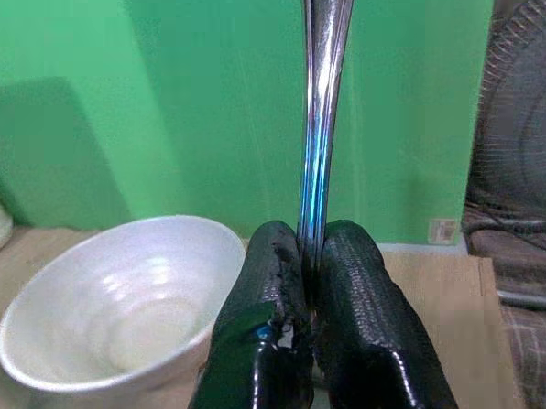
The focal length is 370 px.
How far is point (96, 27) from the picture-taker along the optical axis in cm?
29.9

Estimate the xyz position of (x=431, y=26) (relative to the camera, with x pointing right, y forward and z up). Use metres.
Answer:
(0.097, 0.224, 0.109)

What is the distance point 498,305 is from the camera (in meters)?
0.258

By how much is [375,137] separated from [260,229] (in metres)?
0.204

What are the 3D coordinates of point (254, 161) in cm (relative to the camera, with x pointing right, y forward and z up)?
(-1.6, 31.7, 3.7)

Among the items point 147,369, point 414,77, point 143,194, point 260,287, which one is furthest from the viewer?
point 143,194

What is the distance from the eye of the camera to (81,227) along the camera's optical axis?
0.438m

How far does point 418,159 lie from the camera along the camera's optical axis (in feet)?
0.892

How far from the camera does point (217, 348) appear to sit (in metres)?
0.062

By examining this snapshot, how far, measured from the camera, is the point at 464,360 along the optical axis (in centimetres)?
23.1

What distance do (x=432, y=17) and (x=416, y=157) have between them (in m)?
0.094

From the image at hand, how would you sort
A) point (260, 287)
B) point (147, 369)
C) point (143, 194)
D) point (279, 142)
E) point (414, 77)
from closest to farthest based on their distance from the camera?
point (260, 287), point (147, 369), point (414, 77), point (279, 142), point (143, 194)

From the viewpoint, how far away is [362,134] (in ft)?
0.899

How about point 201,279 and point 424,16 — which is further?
point 201,279

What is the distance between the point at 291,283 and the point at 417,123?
0.223 m

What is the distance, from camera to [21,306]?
0.807 ft

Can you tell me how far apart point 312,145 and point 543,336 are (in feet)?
1.938

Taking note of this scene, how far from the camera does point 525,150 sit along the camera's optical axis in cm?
49.6

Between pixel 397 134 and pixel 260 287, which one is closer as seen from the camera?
pixel 260 287

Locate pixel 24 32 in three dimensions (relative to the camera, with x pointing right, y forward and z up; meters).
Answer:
(-0.214, 0.323, 0.149)

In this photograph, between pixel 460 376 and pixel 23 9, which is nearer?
pixel 460 376

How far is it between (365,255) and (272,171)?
24.2 cm

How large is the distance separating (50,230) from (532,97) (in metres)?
0.616
